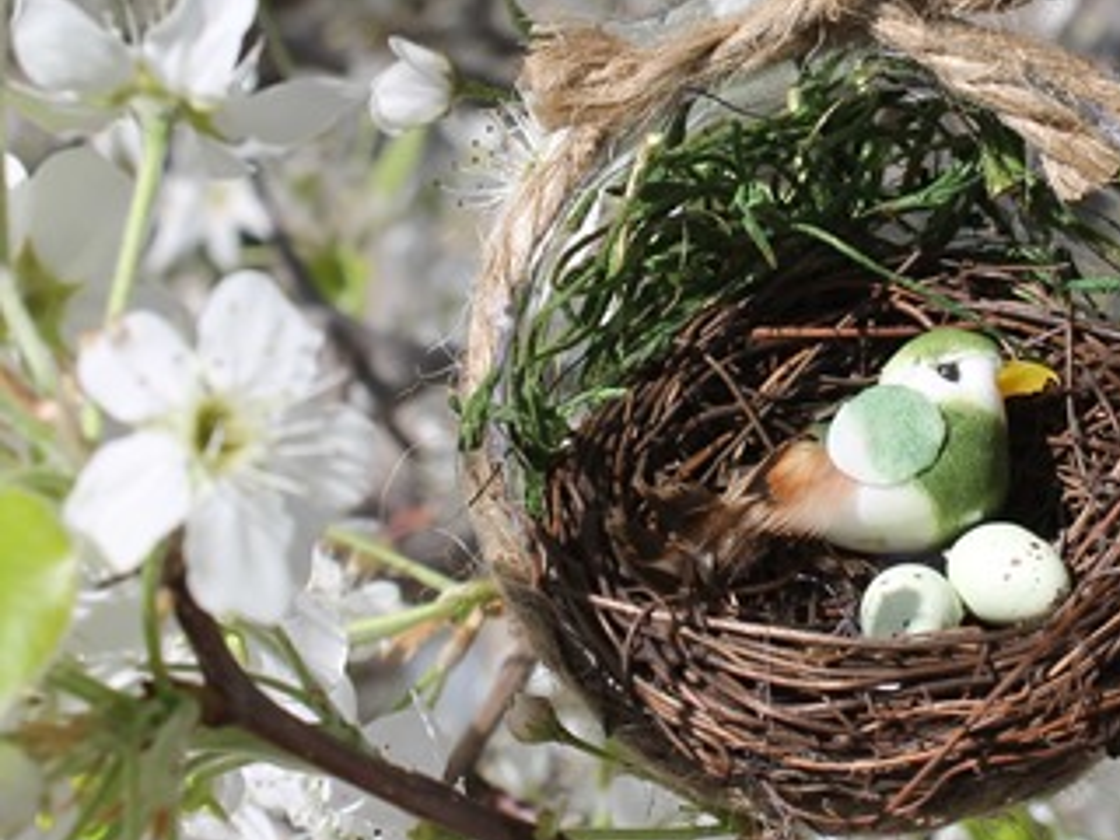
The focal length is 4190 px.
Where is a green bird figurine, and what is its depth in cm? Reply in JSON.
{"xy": [901, 453], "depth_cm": 47.6}
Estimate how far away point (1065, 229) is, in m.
0.474
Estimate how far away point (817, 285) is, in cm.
50.5
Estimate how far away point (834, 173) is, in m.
0.481
